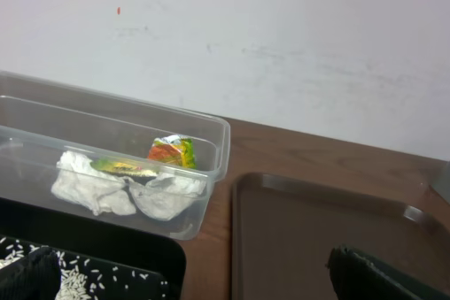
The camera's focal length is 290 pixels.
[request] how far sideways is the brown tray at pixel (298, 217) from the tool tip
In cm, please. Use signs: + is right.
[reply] 13.9
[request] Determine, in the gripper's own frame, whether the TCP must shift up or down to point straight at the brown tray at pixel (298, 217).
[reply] down
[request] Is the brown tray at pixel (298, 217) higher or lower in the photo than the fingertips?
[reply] higher
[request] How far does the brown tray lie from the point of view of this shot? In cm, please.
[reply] 37.8
